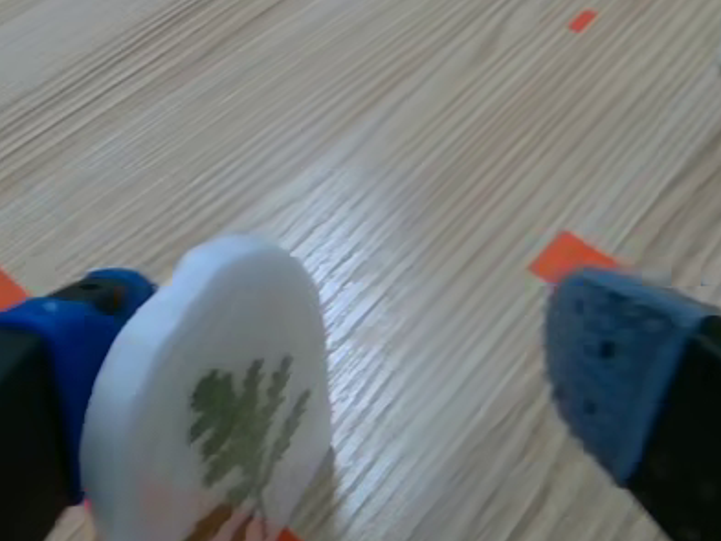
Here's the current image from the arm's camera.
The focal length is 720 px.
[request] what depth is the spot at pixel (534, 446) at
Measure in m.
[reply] I'd say 0.171m.
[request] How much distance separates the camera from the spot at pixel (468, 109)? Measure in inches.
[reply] I'd estimate 9.7in.
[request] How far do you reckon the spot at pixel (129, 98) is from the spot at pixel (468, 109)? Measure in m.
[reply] About 0.119m.
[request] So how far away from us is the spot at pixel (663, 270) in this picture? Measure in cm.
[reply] Close to 20.4cm.
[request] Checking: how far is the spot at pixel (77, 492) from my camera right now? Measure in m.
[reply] Roughly 0.102m from the viewpoint.
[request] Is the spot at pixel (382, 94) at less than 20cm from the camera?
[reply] No
